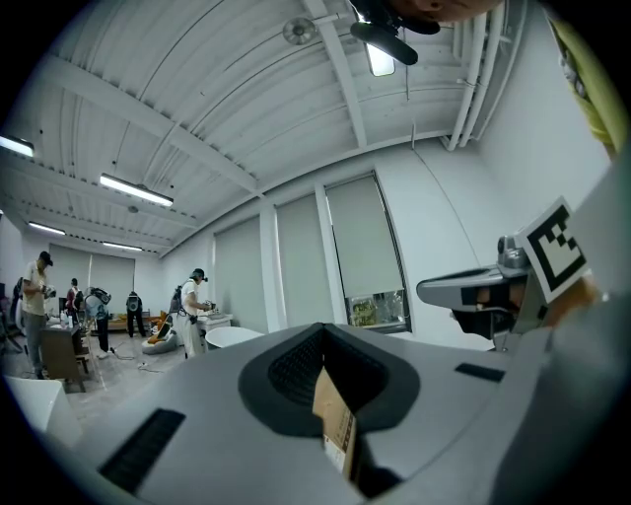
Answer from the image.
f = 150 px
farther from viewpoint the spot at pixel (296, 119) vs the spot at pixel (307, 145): the spot at pixel (307, 145)
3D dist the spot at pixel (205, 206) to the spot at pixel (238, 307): 6.8 feet
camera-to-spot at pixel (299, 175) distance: 6.5 feet
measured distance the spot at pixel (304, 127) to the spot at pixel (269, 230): 4.8 feet
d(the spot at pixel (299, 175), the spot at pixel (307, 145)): 1.4 feet
